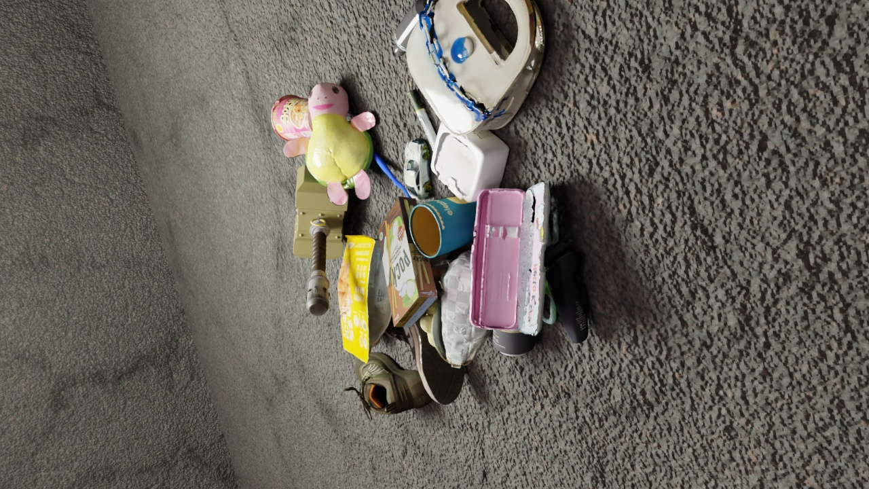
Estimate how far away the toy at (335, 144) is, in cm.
117.1
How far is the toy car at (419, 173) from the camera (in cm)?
106.2
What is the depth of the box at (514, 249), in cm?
85.9
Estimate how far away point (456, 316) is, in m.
0.94
